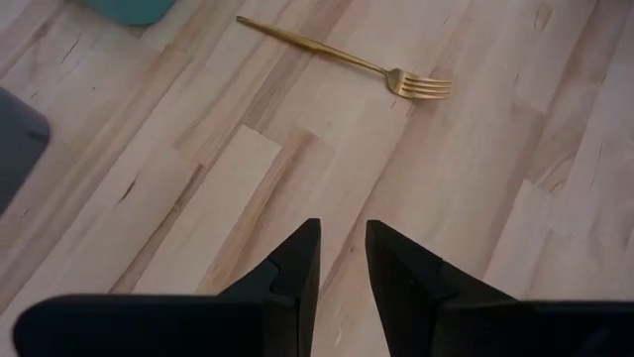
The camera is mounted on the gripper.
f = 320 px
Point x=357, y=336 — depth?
Point x=357, y=336 sits about 28.3 cm away.
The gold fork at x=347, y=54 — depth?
The gold fork at x=347, y=54 sits about 31.5 cm away.
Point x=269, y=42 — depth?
Point x=269, y=42 sits about 30.9 cm away.
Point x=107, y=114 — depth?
Point x=107, y=114 sits about 27.4 cm away.
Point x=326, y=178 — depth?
Point x=326, y=178 sits about 29.9 cm away.
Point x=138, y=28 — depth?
Point x=138, y=28 sits about 28.9 cm away.
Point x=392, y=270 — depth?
About 8.0 cm.
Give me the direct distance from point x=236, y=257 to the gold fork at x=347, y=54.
It comes to 21.8 cm.
